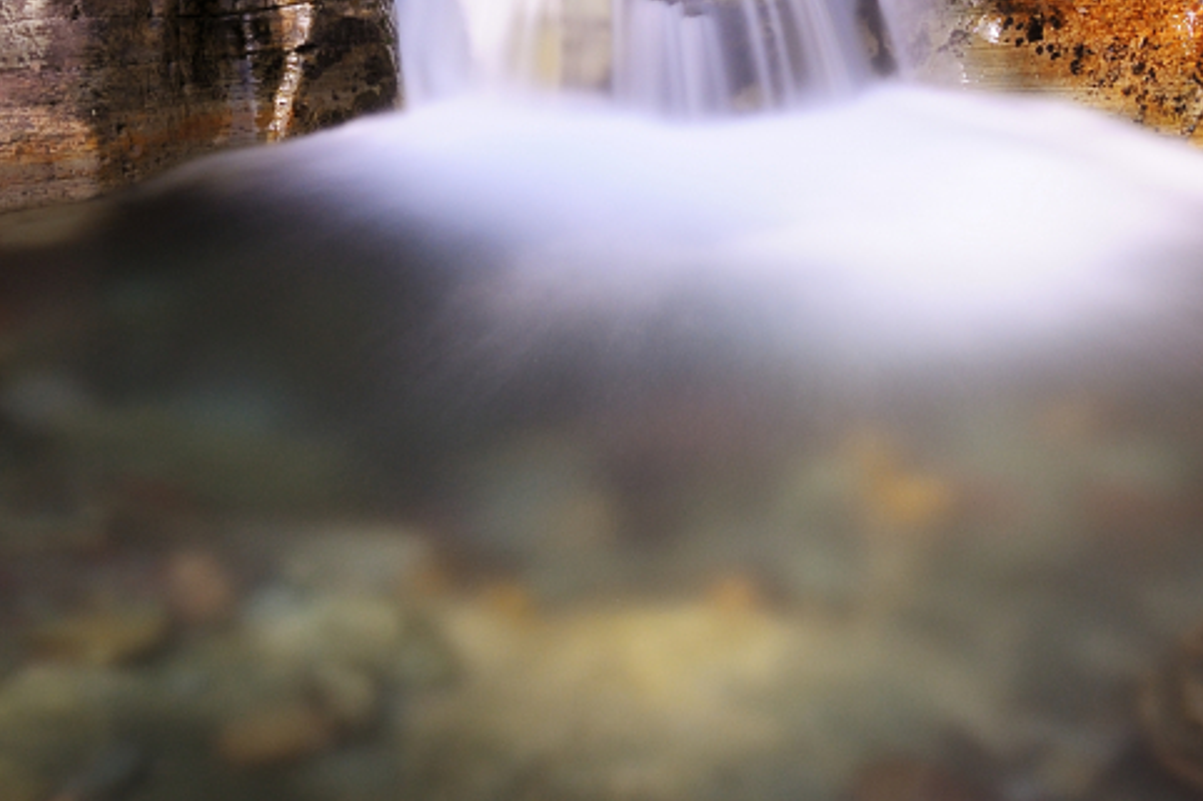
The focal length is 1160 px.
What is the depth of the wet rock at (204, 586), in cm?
263.1
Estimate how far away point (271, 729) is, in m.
2.232
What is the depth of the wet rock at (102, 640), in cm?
247.5
